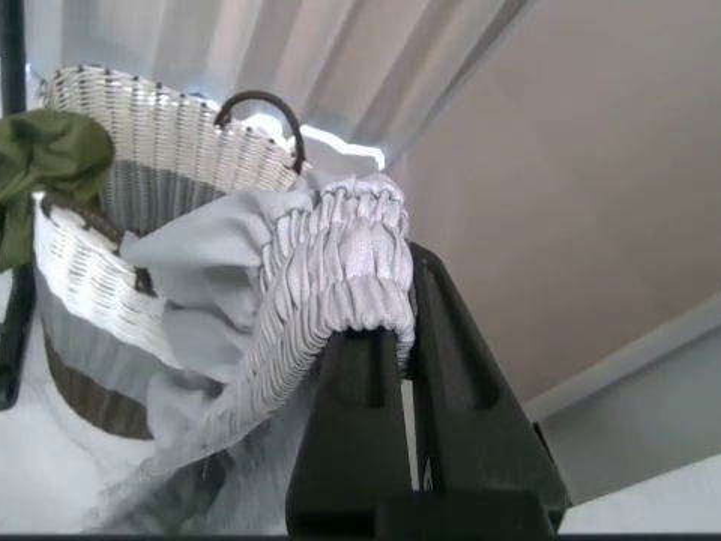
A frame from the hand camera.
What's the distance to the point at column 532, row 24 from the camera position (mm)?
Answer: It's 1115 mm away.
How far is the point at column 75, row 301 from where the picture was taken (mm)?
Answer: Around 569 mm.
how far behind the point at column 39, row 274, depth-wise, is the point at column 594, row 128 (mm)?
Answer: The gap is 368 mm.
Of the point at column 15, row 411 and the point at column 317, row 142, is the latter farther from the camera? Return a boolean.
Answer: true
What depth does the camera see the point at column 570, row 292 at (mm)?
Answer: Maybe 939 mm.
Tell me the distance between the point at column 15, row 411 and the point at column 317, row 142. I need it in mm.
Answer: Roughly 1192 mm in a straight line.
